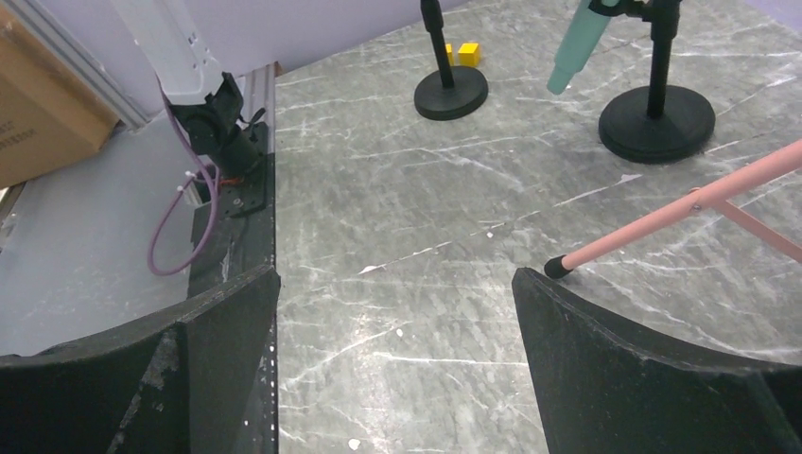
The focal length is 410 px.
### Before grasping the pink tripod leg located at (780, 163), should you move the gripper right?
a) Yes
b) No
a

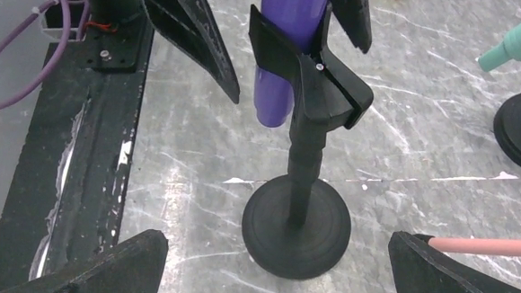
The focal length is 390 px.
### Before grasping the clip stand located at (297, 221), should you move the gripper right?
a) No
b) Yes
b

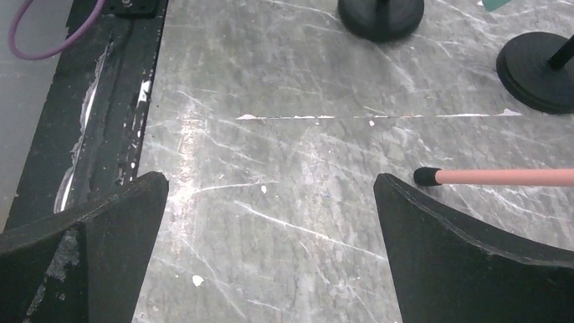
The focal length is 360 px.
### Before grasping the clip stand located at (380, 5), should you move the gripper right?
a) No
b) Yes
b

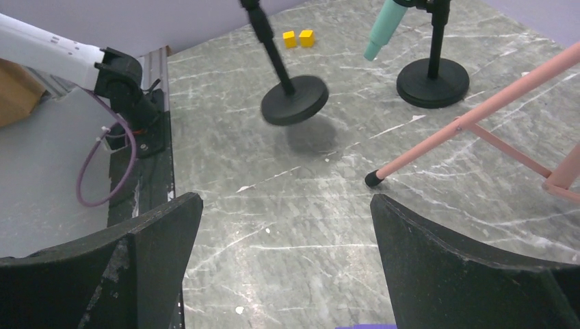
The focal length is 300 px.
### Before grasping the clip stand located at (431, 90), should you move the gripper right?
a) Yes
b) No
a

